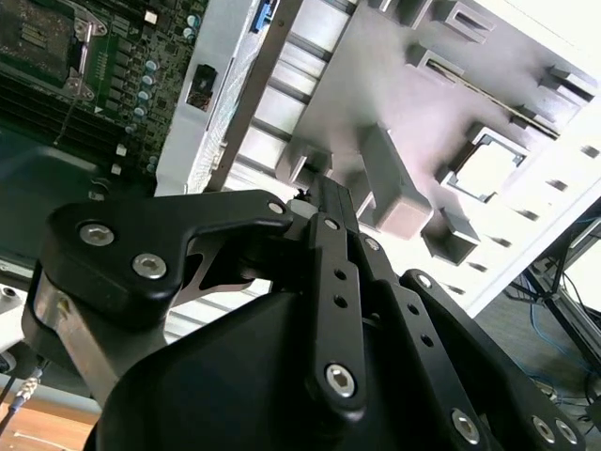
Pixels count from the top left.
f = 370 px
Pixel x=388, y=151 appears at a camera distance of 0.289 m.
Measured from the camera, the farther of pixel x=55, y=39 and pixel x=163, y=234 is pixel x=55, y=39.
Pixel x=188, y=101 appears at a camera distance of 0.169 m.
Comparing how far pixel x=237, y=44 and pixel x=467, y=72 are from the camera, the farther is pixel x=467, y=72.
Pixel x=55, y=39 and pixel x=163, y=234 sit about 0.302 m from each other.
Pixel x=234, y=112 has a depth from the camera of 0.306 m.
